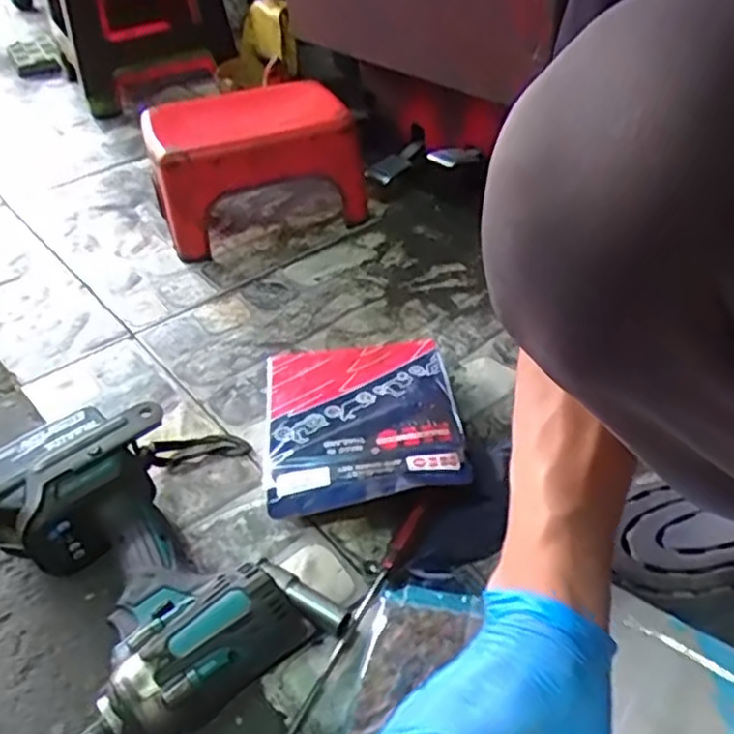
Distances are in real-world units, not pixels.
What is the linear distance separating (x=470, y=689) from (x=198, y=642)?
7.99 inches

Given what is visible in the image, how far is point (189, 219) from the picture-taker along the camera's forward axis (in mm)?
805

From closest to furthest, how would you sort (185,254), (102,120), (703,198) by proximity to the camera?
1. (703,198)
2. (185,254)
3. (102,120)

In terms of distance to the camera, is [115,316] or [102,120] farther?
[102,120]

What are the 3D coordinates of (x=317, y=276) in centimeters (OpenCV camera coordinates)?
(-5.7, -10.5, 82.8)

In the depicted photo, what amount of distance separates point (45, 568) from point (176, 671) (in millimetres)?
165

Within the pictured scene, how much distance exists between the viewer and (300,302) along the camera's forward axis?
790 mm

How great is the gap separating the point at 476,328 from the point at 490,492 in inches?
8.87

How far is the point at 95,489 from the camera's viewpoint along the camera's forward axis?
506 millimetres

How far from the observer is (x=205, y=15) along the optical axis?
121.3 cm

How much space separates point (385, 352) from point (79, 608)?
0.337 m

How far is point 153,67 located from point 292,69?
0.276 metres

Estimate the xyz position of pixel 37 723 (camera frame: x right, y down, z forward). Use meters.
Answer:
(-0.210, 0.228, 0.454)

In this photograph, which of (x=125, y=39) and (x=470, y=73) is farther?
(x=125, y=39)

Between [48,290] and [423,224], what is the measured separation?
1.470 ft

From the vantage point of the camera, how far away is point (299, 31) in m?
0.894

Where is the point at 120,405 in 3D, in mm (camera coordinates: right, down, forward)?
(-235, 37, 680)

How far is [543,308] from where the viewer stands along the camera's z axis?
21.7 centimetres

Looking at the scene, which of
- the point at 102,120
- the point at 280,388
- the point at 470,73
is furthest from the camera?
the point at 102,120

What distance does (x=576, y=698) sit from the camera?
289 millimetres

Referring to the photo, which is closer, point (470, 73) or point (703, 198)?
point (703, 198)

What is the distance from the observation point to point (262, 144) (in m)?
0.789

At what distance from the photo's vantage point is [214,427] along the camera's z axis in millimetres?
653
